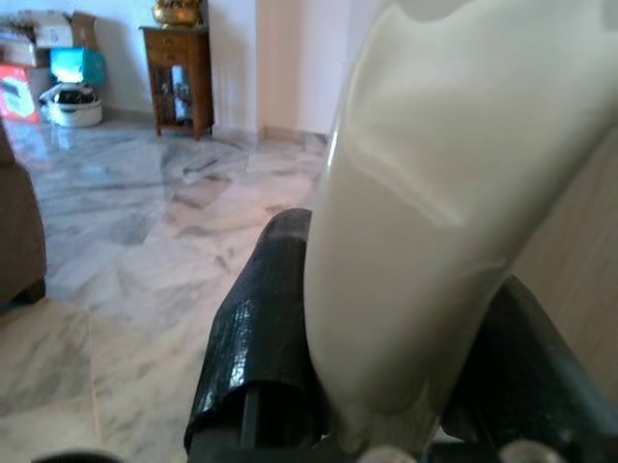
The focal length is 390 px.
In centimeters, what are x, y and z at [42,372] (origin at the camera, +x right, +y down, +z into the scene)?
(-64.3, 35.4, 94.5)

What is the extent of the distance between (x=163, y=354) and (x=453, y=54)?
1088mm

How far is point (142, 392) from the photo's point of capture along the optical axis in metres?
0.911

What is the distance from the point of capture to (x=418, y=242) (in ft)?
0.210

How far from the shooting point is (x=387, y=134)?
65mm

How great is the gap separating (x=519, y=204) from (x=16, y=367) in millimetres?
1215

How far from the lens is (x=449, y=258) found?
62mm

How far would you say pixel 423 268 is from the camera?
0.211 ft

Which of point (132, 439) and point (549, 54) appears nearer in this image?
point (549, 54)

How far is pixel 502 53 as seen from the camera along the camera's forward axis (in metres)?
0.057

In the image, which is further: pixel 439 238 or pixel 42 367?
pixel 42 367

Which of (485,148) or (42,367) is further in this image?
(42,367)

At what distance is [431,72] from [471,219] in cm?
2.4

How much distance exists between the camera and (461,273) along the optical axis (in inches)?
2.47

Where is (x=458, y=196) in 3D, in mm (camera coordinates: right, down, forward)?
(23, -5, 60)

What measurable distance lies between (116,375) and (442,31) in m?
1.083

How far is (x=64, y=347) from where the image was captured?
3.326ft

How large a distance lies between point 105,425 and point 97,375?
14.3cm

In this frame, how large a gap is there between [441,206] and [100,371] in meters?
1.099

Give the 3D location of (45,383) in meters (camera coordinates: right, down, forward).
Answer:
(-0.619, 0.371, 0.923)

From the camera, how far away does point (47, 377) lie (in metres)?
0.936
